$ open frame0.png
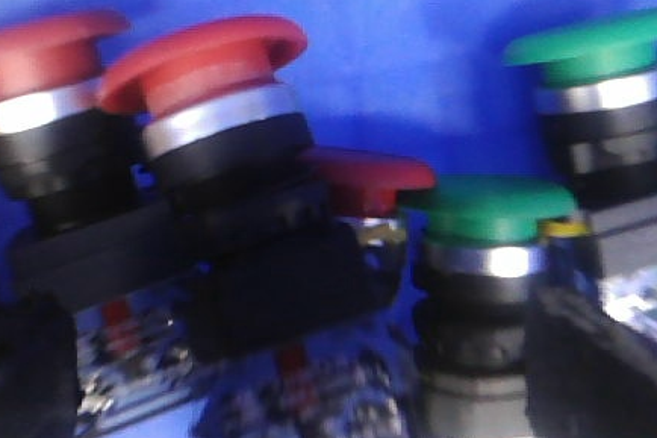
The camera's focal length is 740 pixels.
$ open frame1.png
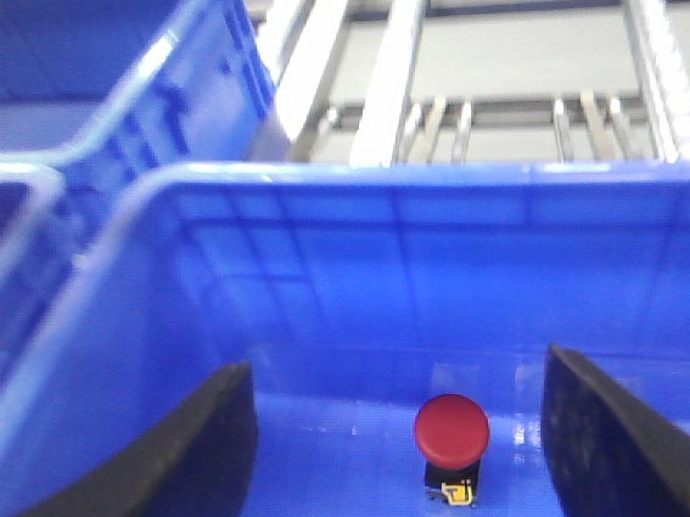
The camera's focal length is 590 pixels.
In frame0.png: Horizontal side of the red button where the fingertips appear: right
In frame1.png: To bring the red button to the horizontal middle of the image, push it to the left.
